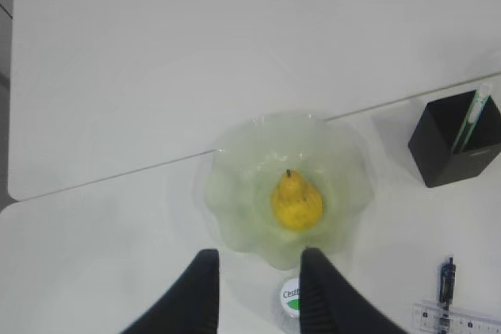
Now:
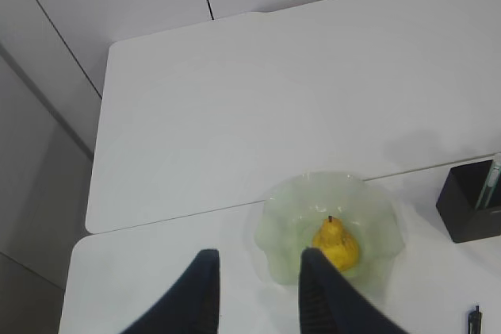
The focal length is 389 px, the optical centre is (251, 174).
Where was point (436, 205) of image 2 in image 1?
[408, 145]
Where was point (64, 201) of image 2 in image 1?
[2, 154]
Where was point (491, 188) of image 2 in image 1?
[472, 124]
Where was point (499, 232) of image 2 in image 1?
[477, 173]
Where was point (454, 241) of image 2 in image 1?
[428, 186]
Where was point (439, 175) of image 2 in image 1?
[412, 109]
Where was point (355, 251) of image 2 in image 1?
[318, 206]
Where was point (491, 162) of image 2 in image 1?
[474, 93]
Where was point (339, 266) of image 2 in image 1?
[301, 225]
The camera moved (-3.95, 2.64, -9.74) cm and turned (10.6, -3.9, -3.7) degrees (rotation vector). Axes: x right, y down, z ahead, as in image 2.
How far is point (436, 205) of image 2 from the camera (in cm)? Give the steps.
Match in image 1: (408, 145)
Lens distortion: small
With the camera's turn undone = (408, 145) rotated by (-10.6, 3.9, 3.7) degrees = (440, 229)
Disparity in y = 229 - 205 = 24 px
Pixels from centre = 229 - 174 = 55 px
Depth = (focal length * move down - pixels from centre * move ahead) / disparity = (389 * 2.64 - 55 * (-9.74)) / 24 = (1026.96 - (-535.7)) / 24 = 1562.66 / 24 = 65.1 cm
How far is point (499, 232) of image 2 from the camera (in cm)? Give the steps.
Match in image 1: (477, 173)
Lens distortion: small
With the camera's turn undone = (477, 173) rotated by (-10.6, 3.9, 3.7) degrees = (516, 264)
Disparity in y = 264 - 232 = 32 px
Pixels from centre = 264 - 174 = 90 px
Depth = (focal length * move down - pixels from centre * move ahead) / disparity = (389 * 2.64 - 90 * (-9.74)) / 32 = (1026.96 - (-876.6)) / 32 = 1903.56 / 32 = 59.5 cm
